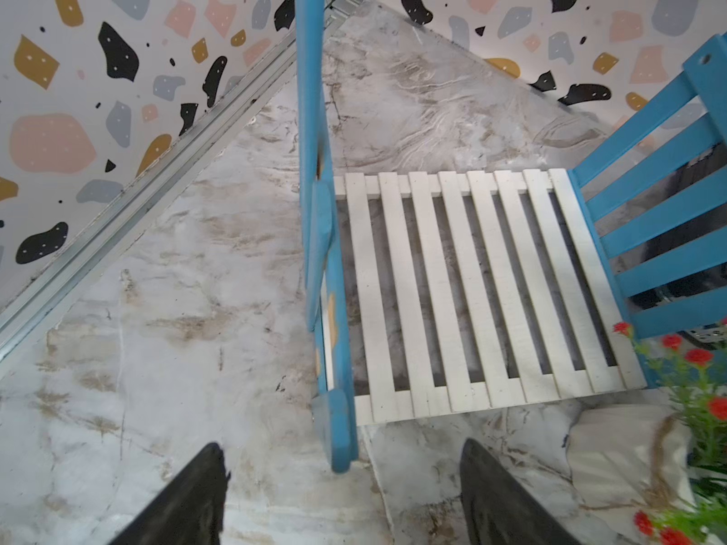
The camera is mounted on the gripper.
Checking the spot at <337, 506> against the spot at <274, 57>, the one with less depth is the spot at <337, 506>.
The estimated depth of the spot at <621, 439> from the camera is 222 mm.
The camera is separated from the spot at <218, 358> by 233 mm.
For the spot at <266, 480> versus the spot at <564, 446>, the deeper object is the spot at <564, 446>.
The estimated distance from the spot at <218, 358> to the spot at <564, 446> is 288 mm.
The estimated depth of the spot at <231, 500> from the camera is 202 mm.
